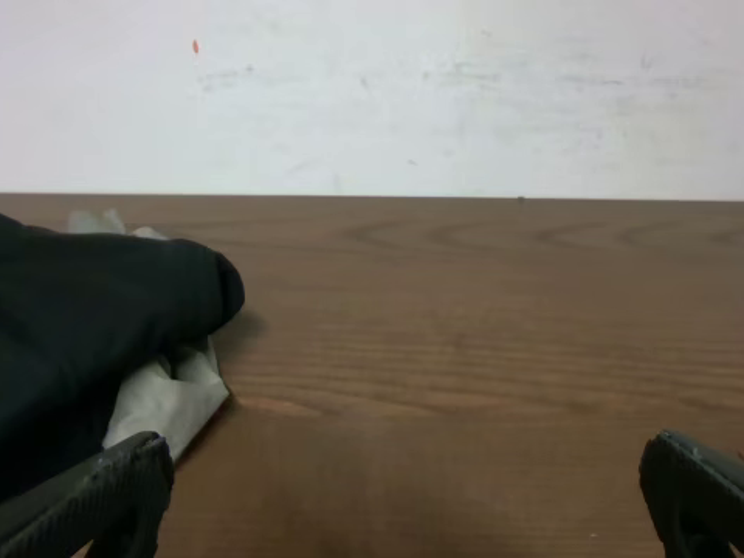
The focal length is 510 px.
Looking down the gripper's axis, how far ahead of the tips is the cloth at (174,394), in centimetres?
Around 14.1 cm.
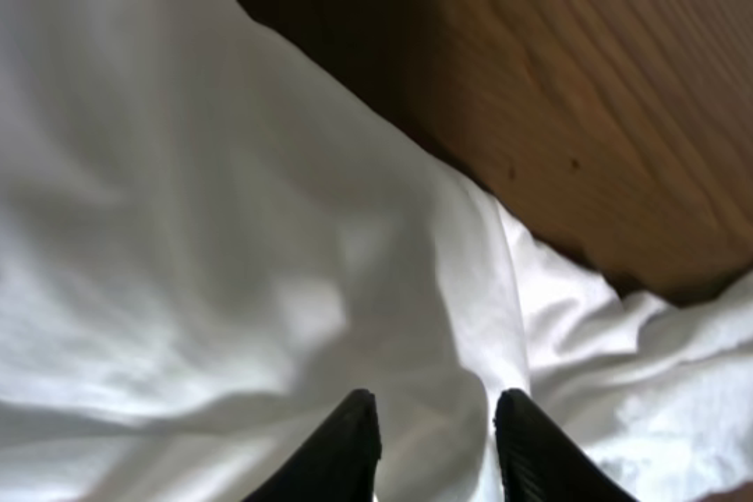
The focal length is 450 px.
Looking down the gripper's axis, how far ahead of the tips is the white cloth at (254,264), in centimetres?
Around 4.9 cm.
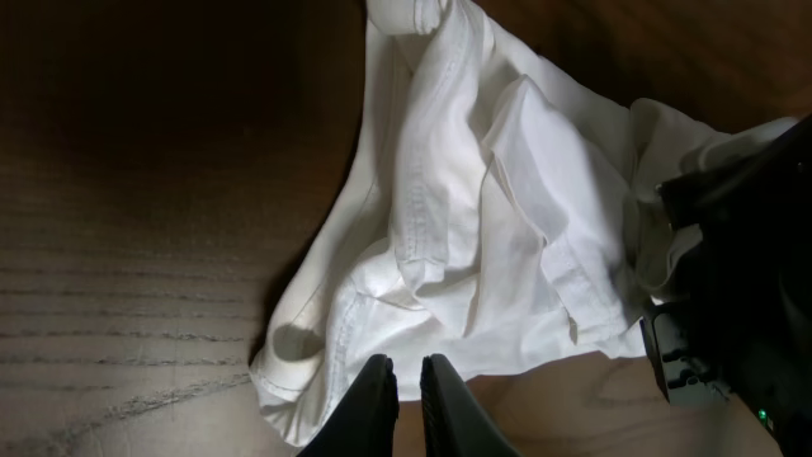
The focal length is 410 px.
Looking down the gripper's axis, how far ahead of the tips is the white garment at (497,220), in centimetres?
Around 10.1 cm.
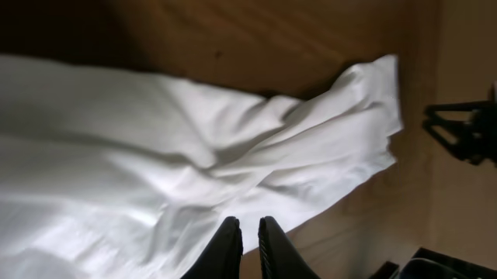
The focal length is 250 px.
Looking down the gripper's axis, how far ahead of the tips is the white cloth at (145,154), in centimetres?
Around 8.3 cm.
